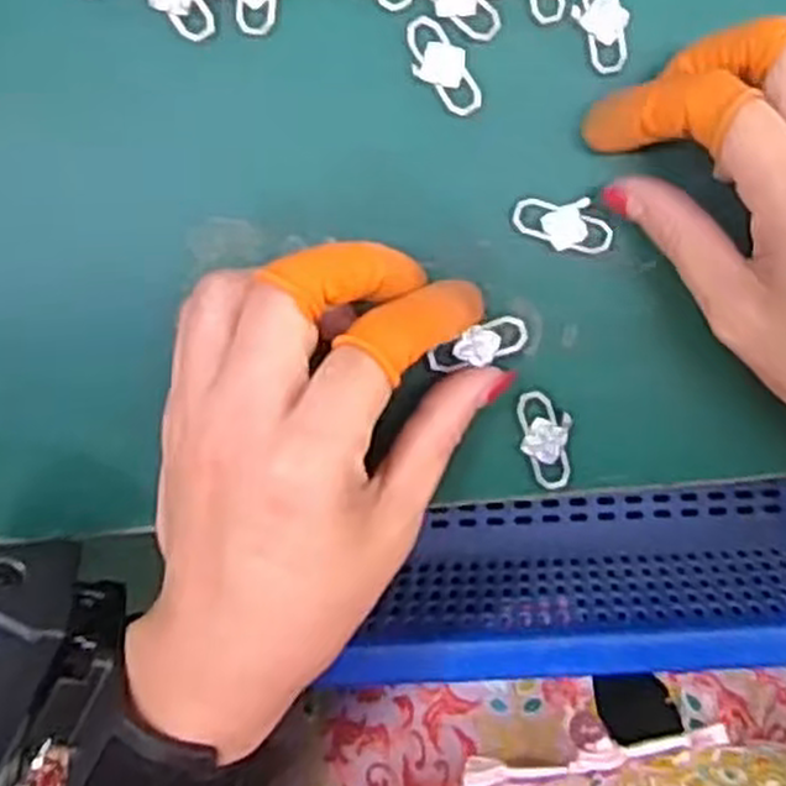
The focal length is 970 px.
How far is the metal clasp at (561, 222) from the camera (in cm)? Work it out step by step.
Opposite edges: (512, 227), (612, 228)
Real size ~ 3.1 cm
Size in pixels = sqrt((612 - 512)**2 + (228 - 227)**2) = 100 px
Distance from the camera = focal length * real size / size in pixels = 970 * 3.1 / 100 = 30.1 cm
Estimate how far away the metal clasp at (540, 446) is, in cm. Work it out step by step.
Opposite edges: (543, 392), (543, 490)
Real size ~ 3.1 cm
Size in pixels = 490 - 392 = 98 px
Distance from the camera = focal length * real size / size in pixels = 970 * 3.1 / 98 = 30.7 cm
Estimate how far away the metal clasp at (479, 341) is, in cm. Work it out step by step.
Opposite edges: (429, 366), (528, 327)
Real size ~ 3.3 cm
Size in pixels = sqrt((528 - 429)**2 + (366 - 327)**2) = 106 px
Distance from the camera = focal length * real size / size in pixels = 970 * 3.3 / 106 = 30.2 cm
